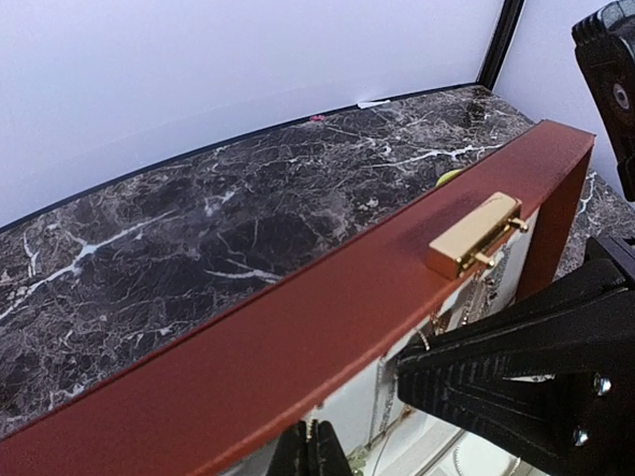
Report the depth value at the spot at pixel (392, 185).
I'd say 42.9 cm.

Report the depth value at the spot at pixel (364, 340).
I'd say 7.0 cm.

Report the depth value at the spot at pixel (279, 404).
I'd say 6.1 cm.

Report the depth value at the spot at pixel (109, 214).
I'd say 35.7 cm.

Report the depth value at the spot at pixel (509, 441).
I'd say 9.4 cm.

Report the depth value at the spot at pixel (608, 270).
I'd say 9.3 cm.

